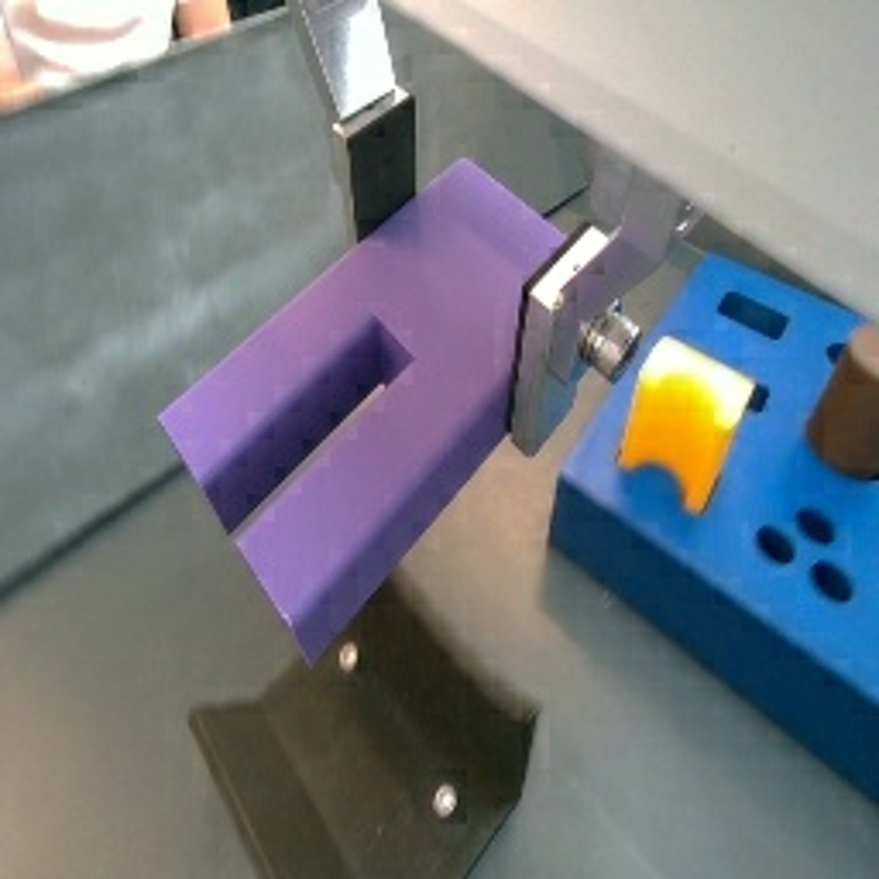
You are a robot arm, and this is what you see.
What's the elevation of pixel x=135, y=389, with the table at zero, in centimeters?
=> approximately 4.0 centimetres
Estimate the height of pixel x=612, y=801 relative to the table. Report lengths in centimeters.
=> approximately 0.0 centimetres
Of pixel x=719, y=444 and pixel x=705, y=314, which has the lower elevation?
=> pixel x=705, y=314
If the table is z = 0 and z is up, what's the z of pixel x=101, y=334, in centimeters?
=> approximately 6.4 centimetres
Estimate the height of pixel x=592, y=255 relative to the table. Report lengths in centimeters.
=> approximately 22.1 centimetres
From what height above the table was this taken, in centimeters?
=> approximately 27.9 centimetres
